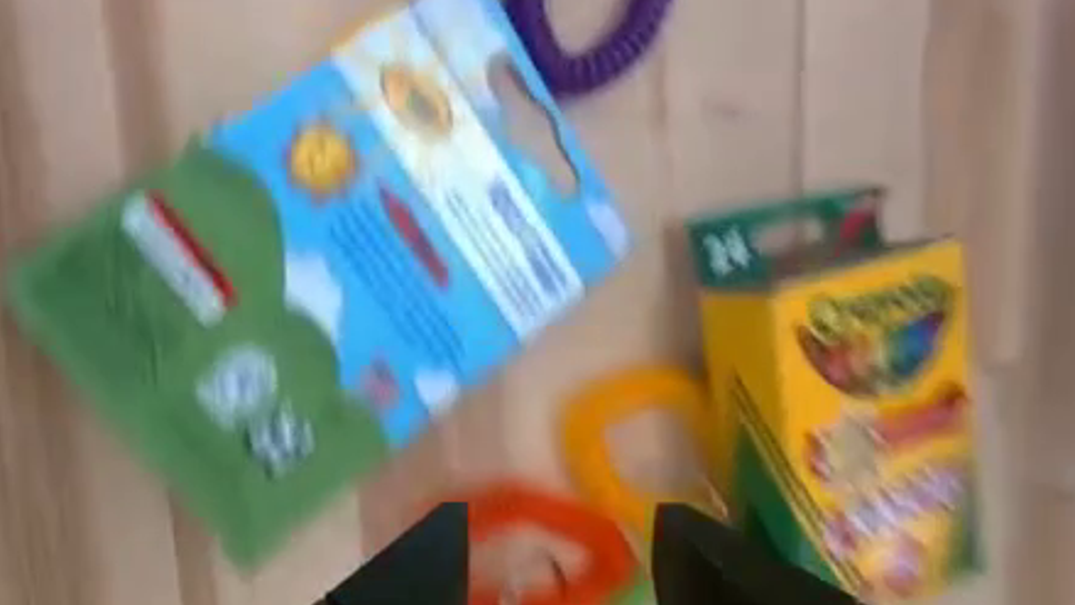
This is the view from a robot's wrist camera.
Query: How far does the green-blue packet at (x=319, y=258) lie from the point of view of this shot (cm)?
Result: 15.8 cm
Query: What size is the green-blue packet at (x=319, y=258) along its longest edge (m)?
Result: 0.113 m
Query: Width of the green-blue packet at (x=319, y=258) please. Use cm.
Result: 7.1 cm
